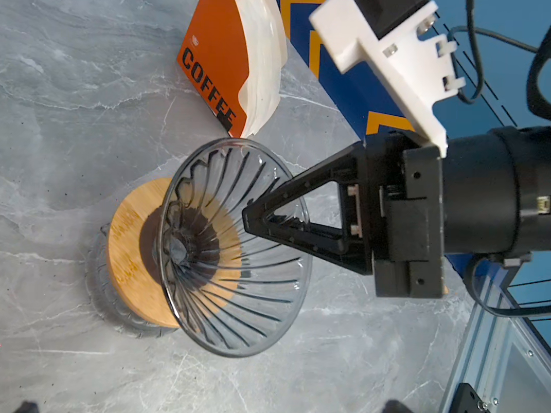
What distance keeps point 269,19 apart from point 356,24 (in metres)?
0.22

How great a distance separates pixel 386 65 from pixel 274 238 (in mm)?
105

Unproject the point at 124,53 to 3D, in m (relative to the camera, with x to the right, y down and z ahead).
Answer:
(-0.177, -0.166, 0.385)

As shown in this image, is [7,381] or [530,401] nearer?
[7,381]

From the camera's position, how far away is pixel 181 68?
43.0 cm

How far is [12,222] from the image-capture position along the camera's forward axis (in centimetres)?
26.1

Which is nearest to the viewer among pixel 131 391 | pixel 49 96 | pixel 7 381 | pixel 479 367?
pixel 7 381

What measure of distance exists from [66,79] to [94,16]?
0.10m

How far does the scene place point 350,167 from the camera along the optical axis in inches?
7.70

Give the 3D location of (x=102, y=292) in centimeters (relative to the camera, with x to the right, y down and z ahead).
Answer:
(-15.7, 7.3, 28.7)

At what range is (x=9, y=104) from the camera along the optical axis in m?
0.29

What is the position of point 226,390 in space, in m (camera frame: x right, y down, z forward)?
(-0.050, 0.168, 0.327)

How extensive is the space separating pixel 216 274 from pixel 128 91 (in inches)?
9.89

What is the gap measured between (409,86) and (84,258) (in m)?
0.28

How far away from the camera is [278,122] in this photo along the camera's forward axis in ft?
1.65

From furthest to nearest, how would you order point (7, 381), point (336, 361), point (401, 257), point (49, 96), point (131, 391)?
point (336, 361) → point (49, 96) → point (131, 391) → point (7, 381) → point (401, 257)

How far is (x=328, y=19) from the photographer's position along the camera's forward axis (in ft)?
0.59

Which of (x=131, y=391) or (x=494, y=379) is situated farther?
(x=494, y=379)

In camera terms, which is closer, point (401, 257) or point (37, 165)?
point (401, 257)

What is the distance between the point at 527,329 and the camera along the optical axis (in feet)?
2.28

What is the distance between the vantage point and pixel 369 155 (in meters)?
0.19

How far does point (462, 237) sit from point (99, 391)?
10.94 inches

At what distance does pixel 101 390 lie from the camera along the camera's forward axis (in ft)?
0.86
